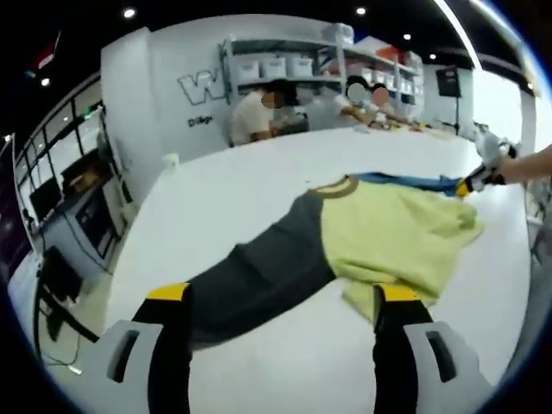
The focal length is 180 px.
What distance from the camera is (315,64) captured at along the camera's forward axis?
234.1cm

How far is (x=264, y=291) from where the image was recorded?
20.9 cm

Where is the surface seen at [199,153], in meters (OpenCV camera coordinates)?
(-1.121, -0.742, 2.316)

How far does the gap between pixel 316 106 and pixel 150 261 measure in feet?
6.720

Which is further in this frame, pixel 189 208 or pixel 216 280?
pixel 189 208

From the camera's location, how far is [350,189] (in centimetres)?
38.8

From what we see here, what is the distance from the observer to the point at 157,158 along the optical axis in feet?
6.220

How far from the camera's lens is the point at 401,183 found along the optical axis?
1.269 ft

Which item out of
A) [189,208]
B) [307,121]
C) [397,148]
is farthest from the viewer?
[307,121]

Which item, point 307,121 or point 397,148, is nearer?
point 397,148

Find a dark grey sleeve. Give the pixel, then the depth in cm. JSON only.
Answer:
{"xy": [251, 279], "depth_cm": 22.7}

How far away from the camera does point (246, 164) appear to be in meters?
0.635

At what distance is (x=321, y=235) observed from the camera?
282 mm

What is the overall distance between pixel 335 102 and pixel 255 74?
0.962 metres

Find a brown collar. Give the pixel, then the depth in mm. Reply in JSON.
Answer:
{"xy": [335, 185], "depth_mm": 417}

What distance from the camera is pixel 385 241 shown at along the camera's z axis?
9.48 inches

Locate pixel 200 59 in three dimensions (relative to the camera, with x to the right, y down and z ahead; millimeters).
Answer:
(-1073, -1986, 1702)

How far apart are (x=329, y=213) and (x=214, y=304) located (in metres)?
0.243

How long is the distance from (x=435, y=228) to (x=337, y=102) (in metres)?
1.574
